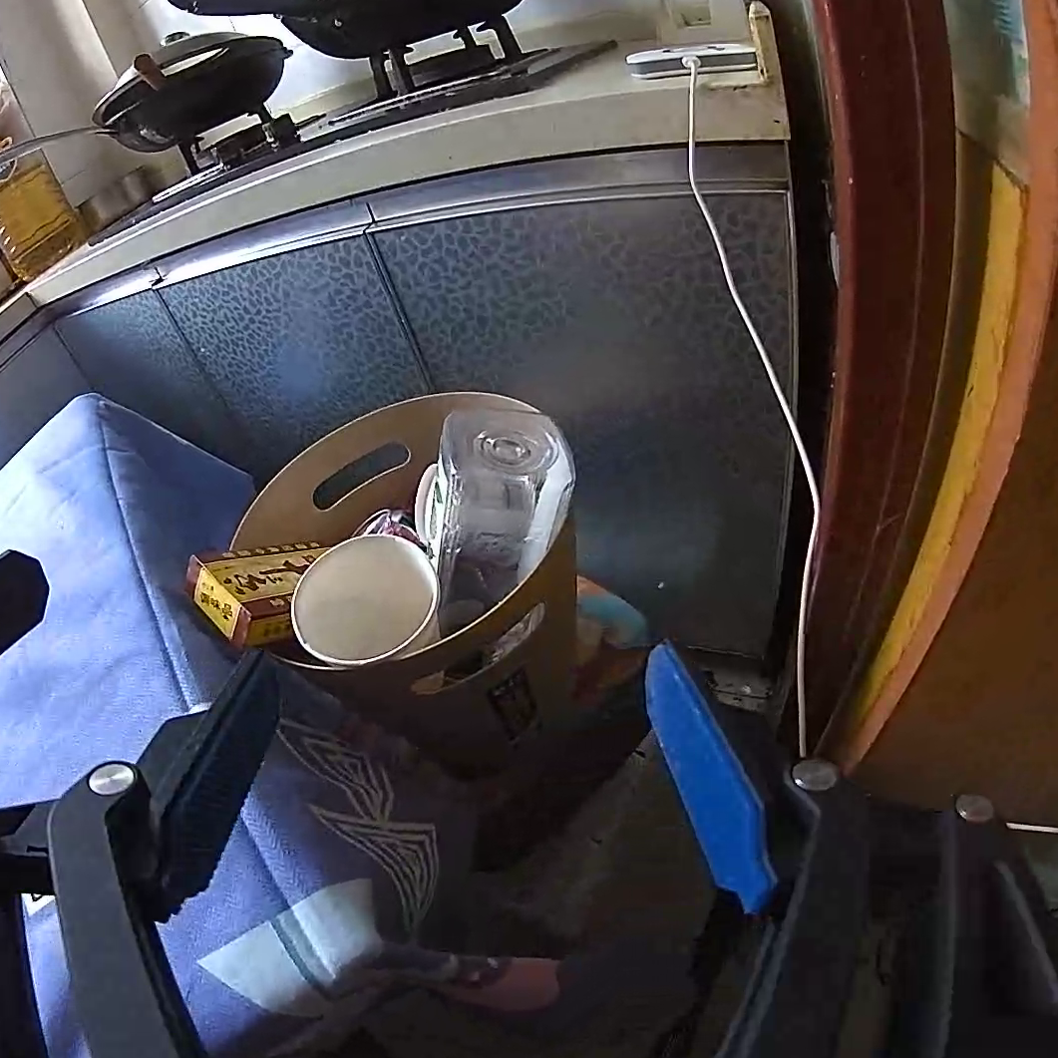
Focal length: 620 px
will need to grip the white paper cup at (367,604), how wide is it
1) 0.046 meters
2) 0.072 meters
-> 2
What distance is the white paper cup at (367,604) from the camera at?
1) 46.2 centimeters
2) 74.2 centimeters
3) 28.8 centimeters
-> 3
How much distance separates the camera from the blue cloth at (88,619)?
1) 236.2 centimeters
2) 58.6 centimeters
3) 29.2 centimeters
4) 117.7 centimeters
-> 3
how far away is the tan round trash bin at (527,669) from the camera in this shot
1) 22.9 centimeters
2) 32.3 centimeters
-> 2
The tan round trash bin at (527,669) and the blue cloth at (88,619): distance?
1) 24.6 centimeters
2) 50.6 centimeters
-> 1
